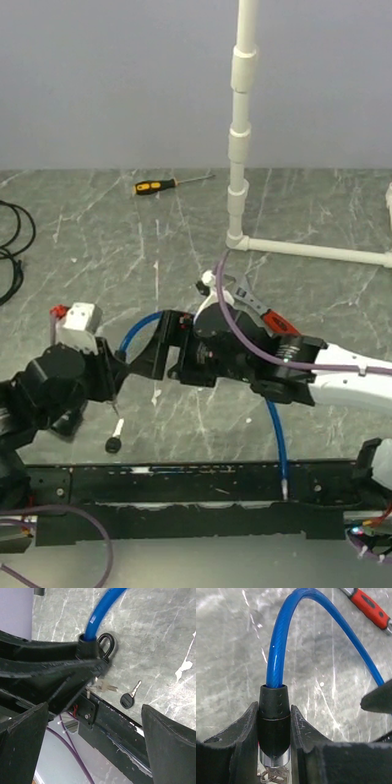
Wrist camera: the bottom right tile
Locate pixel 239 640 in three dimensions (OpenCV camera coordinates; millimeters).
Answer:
(-82, -68, 261)

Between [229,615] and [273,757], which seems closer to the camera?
[273,757]

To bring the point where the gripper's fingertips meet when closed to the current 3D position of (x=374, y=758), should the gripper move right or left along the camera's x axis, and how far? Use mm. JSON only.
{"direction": "right", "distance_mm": 29}

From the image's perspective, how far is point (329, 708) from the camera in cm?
30.9

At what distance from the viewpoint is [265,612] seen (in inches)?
11.29

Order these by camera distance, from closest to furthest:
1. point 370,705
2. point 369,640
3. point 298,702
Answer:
1. point 370,705
2. point 298,702
3. point 369,640

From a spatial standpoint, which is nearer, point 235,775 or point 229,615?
point 235,775

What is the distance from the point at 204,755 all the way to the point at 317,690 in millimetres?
270

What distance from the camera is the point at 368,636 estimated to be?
1.232 ft

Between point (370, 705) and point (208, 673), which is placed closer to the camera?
point (370, 705)

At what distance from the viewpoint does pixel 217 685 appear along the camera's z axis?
240mm

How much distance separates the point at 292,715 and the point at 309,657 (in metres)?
0.21

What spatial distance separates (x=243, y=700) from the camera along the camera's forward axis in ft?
0.82

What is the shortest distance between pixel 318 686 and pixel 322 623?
0.394ft

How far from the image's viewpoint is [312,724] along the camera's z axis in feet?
0.96

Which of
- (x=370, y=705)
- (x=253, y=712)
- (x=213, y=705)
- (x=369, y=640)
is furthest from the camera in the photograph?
(x=369, y=640)

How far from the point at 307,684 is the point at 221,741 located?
0.23 meters

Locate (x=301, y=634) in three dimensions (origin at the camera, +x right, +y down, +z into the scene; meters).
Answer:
(0.013, -0.089, 0.308)

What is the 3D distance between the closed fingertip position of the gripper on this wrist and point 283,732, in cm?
3.0

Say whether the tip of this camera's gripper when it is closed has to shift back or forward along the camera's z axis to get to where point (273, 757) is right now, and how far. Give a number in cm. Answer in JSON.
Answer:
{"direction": "back", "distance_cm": 2.3}

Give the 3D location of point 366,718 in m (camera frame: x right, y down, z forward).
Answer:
(0.136, 0.062, 0.340)

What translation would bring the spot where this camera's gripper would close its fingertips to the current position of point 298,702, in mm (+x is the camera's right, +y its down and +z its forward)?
(21, 9, 138)

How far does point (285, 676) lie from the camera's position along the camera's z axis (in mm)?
285

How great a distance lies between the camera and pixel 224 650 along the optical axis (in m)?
0.25

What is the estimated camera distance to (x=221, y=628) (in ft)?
0.83

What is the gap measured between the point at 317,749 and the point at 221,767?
0.03 meters

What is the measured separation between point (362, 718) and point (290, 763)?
0.16m
